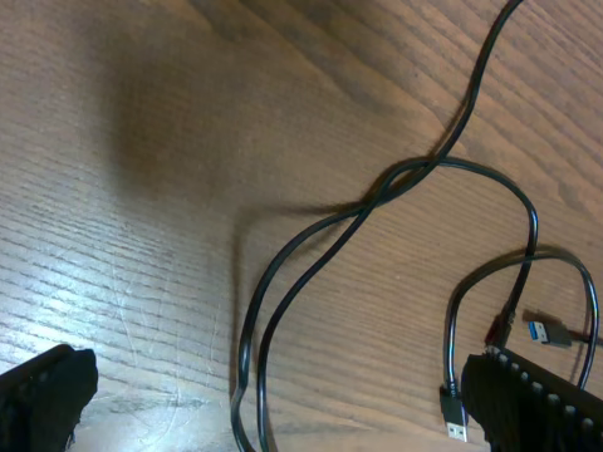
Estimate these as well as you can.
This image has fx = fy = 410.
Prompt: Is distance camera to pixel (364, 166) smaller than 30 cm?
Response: yep

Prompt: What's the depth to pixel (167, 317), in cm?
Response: 20.6 cm

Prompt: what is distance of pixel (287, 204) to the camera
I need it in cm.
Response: 21.8 cm

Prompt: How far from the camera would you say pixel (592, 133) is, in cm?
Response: 28.2 cm

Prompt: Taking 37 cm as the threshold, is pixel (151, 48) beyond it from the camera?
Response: nope

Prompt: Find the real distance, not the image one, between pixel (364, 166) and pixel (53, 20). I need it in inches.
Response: 6.4 in

